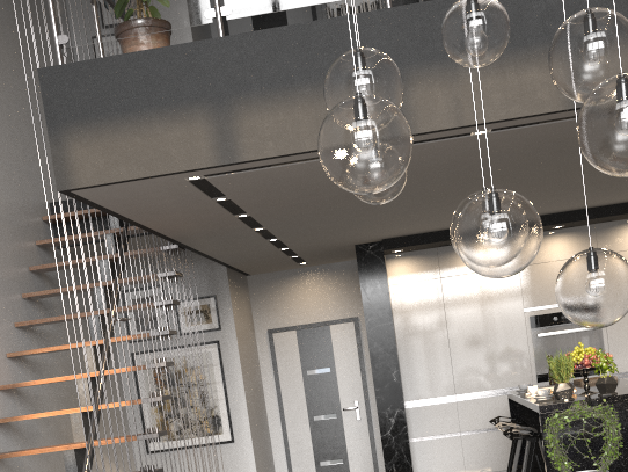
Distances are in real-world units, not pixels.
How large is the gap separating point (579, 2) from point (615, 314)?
99.0 inches

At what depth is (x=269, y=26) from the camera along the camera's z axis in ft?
36.9

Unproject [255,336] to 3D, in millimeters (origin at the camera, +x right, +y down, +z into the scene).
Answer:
(-628, 1068, 10922)

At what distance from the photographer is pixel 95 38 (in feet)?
17.7

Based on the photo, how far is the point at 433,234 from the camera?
934 cm

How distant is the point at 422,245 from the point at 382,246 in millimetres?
361

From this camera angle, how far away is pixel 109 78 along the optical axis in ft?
17.4

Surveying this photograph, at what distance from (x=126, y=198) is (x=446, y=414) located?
487cm

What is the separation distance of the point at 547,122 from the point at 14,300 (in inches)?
164

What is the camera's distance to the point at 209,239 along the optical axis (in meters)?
7.78

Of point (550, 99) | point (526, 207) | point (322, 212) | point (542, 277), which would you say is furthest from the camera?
point (542, 277)

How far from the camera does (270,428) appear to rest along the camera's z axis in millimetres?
10806

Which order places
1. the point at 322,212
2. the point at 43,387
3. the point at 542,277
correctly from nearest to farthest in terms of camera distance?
the point at 322,212, the point at 43,387, the point at 542,277

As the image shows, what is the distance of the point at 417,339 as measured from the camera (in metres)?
9.70

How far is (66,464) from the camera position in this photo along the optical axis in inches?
249

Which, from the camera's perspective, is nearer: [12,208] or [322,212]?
[322,212]

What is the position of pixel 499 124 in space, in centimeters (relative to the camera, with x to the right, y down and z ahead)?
(91, -53, 519)

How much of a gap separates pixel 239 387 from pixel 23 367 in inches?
106

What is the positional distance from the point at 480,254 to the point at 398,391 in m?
6.74

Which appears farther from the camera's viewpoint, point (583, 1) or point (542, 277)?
point (542, 277)

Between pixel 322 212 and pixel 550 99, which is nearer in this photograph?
pixel 550 99

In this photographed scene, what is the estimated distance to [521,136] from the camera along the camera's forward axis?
5555 mm

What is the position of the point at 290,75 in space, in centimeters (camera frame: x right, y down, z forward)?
(-11, -75, 521)
